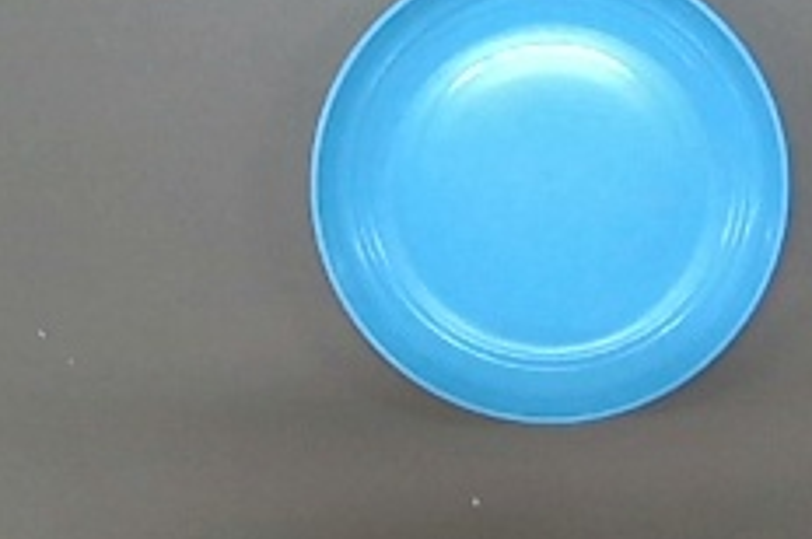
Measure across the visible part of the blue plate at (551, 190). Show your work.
Physical size: about 19.9 cm
Edge pixels: (309, 187), (789, 187)
Size in pixels = 789 - 309 = 480 px
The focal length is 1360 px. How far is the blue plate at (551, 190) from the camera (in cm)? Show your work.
Distance = focal length * physical size / size in pixels = 1360 * 19.9 / 480 = 56.4 cm
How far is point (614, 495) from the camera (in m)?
0.598
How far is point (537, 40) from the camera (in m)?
0.575
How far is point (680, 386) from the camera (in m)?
0.593
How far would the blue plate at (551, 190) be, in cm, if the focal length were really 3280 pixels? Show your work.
Distance = focal length * physical size / size in pixels = 3280 * 19.9 / 480 = 136.0 cm
